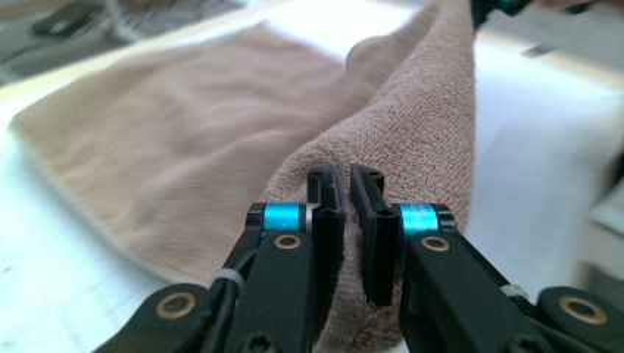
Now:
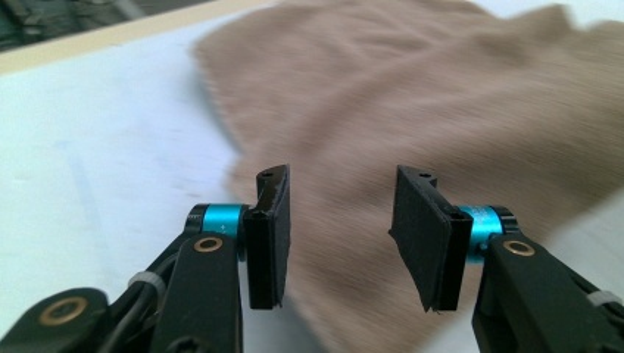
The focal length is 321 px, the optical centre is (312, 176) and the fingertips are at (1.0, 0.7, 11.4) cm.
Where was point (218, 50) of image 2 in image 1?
[42, 121]
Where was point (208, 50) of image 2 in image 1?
[30, 123]
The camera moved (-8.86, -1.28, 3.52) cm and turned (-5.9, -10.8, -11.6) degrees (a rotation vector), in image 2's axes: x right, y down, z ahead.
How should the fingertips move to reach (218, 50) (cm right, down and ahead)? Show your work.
Match in image 1: (42, 121)
Lens distortion: small
Corrected for the turn = (42, 121) rotated by (5.9, 10.8, 11.6) degrees = (143, 52)
Parallax in x = 143 - 218 = -75 px
Pixels from centre = 143 - 312 = -169 px
Depth = (focal length · move right - pixels from centre · move ahead) / parallax = (321 · (-8.86) - (-169) · 3.52) / (-75) = (-2844.06 - (-594.88)) / (-75) = -2249.18 / (-75) = 30.0 cm
Right of the camera = (x - centre x) · depth / focal length = (218 - 312) · 30.0 / 321 = -8.8 cm
Down from the camera = (y - centre y) · depth / focal length = (50 - 176) · 30.0 / 321 = -11.8 cm
Offset = (right, down, depth) - fingertips = (-8.8, -11.8, 30.0) - (1.0, 0.7, 11.4) = (-9.8, -12.5, 18.6) cm
Between the fingers? no
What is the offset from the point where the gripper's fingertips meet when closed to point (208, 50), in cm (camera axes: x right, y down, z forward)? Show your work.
Match in image 1: (30, 123)
Lens distortion: small
Corrected for the turn = (30, 123) rotated by (5.9, 10.8, 11.6) degrees = (134, 53)
Parallax in x = 134 - 208 = -74 px
Pixels from centre = 134 - 312 = -178 px
Depth = (focal length · move right - pixels from centre · move ahead) / parallax = (321 · (-8.86) - (-178) · 3.52) / (-74) = (-2844.06 - (-626.56)) / (-74) = -2217.5 / (-74) = 30.0 cm
Right of the camera = (x - centre x) · depth / focal length = (208 - 312) · 30.0 / 321 = -9.7 cm
Down from the camera = (y - centre y) · depth / focal length = (50 - 176) · 30.0 / 321 = -11.8 cm
Offset = (right, down, depth) - fingertips = (-9.7, -11.8, 30.0) - (1.0, 0.7, 11.4) = (-10.7, -12.5, 18.6) cm
Between the fingers? no
